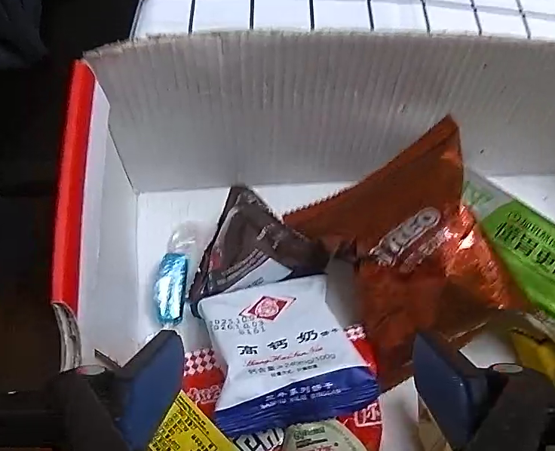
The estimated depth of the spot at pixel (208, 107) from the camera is 23.3cm.
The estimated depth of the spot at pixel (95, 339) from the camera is 18.3cm.
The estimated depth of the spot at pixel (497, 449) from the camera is 7.2cm.
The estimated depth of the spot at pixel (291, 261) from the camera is 25.2cm.
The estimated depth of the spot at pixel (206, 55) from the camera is 20.6cm.
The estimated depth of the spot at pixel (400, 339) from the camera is 23.5cm.
